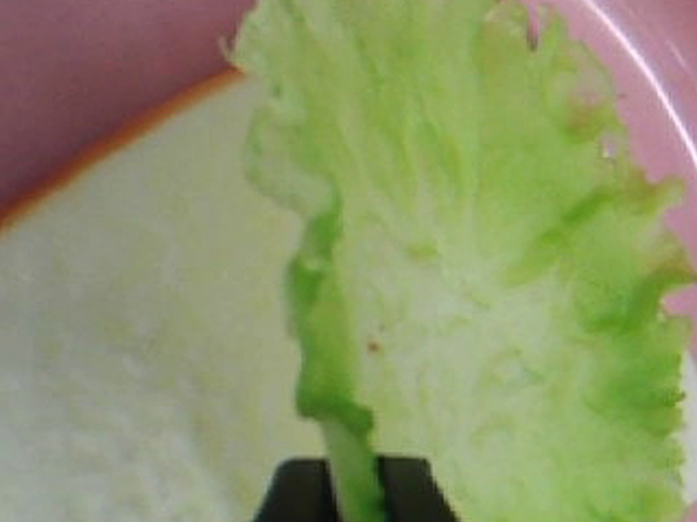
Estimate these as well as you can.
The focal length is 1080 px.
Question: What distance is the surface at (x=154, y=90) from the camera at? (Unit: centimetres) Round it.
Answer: 17cm

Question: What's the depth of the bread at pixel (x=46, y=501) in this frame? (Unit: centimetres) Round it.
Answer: 14cm

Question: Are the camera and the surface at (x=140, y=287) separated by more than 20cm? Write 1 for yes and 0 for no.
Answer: 0

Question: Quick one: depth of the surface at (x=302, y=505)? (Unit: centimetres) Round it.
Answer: 10cm

